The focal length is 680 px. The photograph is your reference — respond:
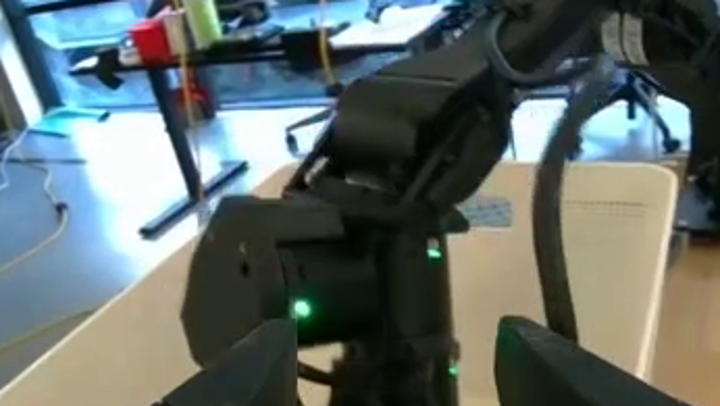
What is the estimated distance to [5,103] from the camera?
4517 mm

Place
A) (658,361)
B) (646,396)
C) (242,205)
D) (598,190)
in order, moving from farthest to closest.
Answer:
(658,361), (598,190), (242,205), (646,396)

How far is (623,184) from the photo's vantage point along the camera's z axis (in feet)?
1.398

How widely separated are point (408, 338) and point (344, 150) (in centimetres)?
9.9

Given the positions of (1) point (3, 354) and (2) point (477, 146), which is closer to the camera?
(2) point (477, 146)

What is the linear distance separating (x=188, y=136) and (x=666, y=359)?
2.847 m

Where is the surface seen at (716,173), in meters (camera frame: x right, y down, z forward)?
(0.377, -0.030, 0.724)

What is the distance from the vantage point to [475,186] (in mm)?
318

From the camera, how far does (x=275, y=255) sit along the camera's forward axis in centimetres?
27.2

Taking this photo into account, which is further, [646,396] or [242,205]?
[242,205]

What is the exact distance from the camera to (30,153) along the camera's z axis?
4595 millimetres

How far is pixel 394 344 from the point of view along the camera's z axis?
29.6cm

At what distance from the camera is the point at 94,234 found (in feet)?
10.656

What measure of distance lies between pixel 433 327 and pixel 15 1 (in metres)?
5.131

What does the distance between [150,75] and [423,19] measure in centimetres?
124.6

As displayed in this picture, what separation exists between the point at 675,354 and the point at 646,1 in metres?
0.323

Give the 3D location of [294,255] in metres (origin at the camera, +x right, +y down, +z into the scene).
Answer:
(-0.027, 0.022, 0.277)

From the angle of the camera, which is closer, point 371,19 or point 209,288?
point 209,288

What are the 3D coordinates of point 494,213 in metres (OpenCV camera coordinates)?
(0.097, 0.008, 0.492)

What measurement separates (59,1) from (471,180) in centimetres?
491.4

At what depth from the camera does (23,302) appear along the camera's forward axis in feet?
9.045

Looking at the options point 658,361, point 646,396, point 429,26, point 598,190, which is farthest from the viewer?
point 429,26

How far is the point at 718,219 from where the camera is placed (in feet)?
2.399
